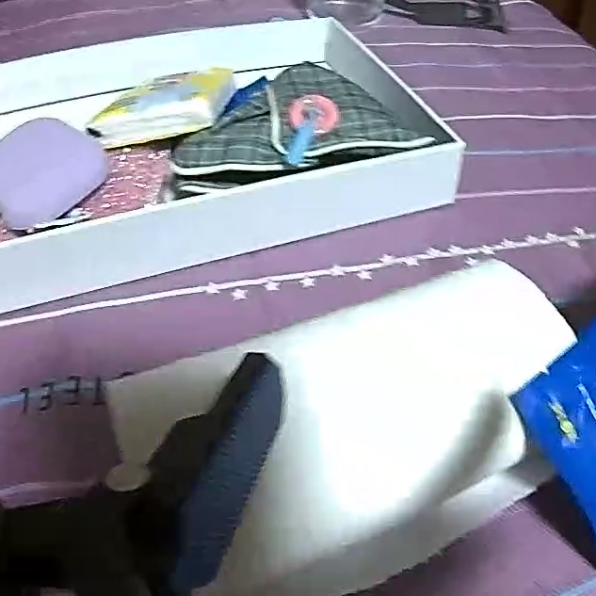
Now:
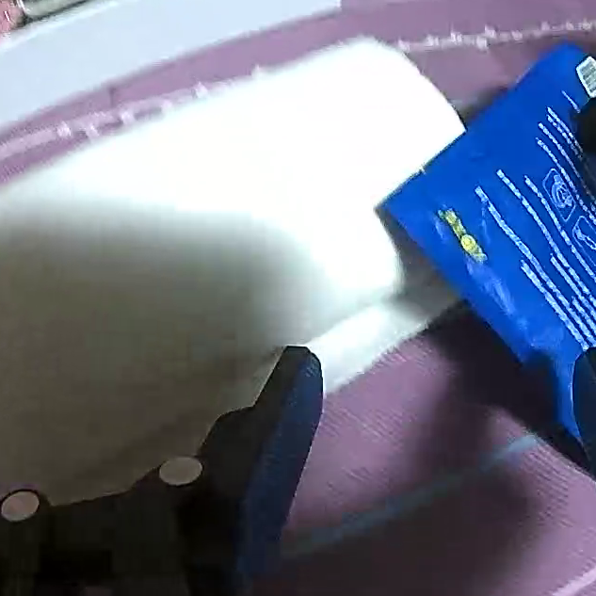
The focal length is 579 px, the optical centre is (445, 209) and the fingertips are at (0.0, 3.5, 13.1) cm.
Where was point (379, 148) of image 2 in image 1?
[505, 350]
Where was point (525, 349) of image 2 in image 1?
out of view
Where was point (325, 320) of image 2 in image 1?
[461, 486]
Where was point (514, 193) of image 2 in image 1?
out of view
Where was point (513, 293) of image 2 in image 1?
[594, 465]
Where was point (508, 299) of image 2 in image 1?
[589, 470]
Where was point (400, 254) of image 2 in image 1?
[517, 435]
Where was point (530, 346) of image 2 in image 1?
out of view
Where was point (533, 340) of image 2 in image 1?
out of view
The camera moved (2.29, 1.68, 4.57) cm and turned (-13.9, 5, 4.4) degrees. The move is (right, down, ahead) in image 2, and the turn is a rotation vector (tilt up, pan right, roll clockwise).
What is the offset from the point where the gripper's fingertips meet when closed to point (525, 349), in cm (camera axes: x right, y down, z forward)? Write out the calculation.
Same point in image 1: out of view, so can't triangulate
Depth by eye ≈ 13.4 cm
Right of the camera = (x - centre x) × depth / focal length = (525 - 445) × 13.4 / 579 = 1.9 cm
Down from the camera = (y - centre y) × depth / focal length = (349 - 209) × 13.4 / 579 = 3.2 cm
Offset = (right, down, depth) - fingertips = (1.9, 3.2, 13.4) - (0.0, 3.5, 13.1) = (1.9, -0.3, 0.3) cm
Would closing now pinch that exact spot? yes
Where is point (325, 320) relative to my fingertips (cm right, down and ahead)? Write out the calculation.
Same point in image 1: (461, 486)
Lens distortion: too large to triangulate
Depth by eye ≈ 13.1 cm
Right of the camera = (x - centre x) × depth / focal length = (325 - 445) × 13.1 / 579 = -2.7 cm
Down from the camera = (y - centre y) × depth / focal length = (320 - 209) × 13.1 / 579 = 2.5 cm
Offset = (right, down, depth) - fingertips = (-2.7, 2.5, 13.1) - (0.0, 3.5, 13.1) = (-2.7, -1.0, 0.0) cm
Would closing now pinch that exact spot? maybe
